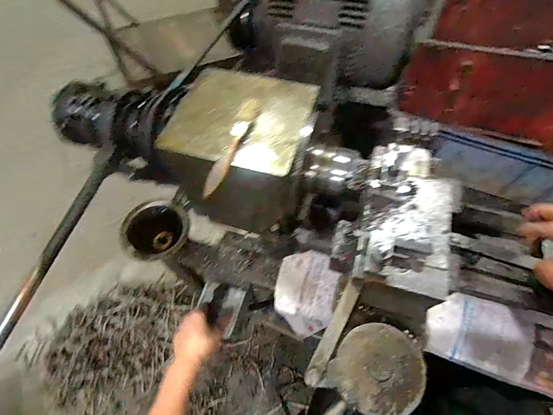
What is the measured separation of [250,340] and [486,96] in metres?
1.070

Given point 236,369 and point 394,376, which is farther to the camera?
point 236,369

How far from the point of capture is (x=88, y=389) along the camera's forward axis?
110.3cm

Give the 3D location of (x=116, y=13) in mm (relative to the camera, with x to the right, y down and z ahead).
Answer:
(-1012, -1229, 1901)

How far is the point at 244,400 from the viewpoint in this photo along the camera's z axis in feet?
3.581

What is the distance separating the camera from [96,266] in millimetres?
1485

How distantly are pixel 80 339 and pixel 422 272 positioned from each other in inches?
48.90

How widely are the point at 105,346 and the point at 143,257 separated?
0.796 m

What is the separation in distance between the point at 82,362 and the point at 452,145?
4.470 ft

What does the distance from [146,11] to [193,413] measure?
2.245 meters

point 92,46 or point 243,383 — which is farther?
point 92,46

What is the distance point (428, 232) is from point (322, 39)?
37.7cm

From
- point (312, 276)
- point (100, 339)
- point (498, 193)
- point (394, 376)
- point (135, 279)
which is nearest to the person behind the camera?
point (394, 376)

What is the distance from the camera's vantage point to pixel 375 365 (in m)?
0.356

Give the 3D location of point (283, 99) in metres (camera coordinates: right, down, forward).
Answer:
(0.010, -0.148, 0.412)

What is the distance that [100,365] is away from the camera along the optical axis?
1.117 meters

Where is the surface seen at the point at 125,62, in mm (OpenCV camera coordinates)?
(-787, -755, 1560)

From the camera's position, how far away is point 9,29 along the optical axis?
3.966 feet

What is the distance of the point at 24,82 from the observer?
4.308 ft

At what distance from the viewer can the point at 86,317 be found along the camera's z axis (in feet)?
3.664

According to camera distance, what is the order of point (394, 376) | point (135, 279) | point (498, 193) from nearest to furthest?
point (394, 376) < point (498, 193) < point (135, 279)

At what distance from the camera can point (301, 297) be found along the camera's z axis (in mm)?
567

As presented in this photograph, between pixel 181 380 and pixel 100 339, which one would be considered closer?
pixel 181 380
